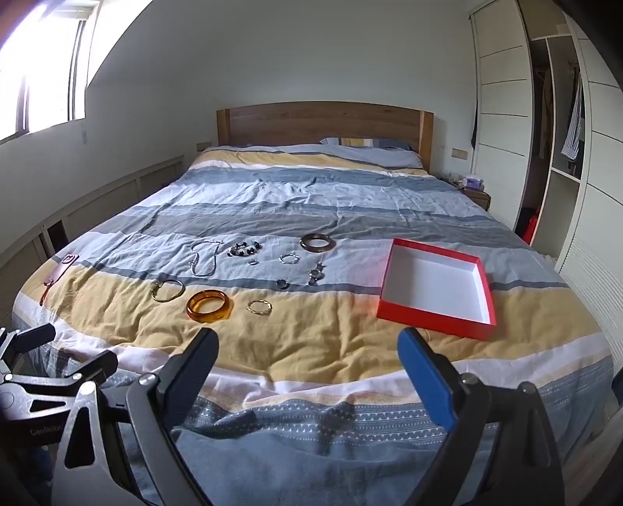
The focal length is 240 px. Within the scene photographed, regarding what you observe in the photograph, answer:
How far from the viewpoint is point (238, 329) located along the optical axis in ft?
1.052

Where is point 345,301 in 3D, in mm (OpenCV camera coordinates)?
(61, 64, 386)

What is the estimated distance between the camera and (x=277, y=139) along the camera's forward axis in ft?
5.926

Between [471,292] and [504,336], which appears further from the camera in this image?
[471,292]

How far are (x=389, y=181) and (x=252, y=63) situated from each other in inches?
62.88

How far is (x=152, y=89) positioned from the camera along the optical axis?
4.188 feet

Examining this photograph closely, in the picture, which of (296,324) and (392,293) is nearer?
(296,324)

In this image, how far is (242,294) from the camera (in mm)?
399

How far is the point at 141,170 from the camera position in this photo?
1467 mm

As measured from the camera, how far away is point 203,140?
189.4cm

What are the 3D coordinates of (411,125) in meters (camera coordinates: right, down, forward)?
(0.858, -1.128, 1.612)

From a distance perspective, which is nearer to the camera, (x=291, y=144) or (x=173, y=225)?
(x=173, y=225)

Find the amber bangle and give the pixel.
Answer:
(209, 305)

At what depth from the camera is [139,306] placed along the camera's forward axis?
35.9 centimetres

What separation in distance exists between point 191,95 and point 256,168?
126.0cm

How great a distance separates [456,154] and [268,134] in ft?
5.561

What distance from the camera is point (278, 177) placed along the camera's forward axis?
46.25 inches

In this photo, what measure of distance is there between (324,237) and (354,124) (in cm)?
155.8
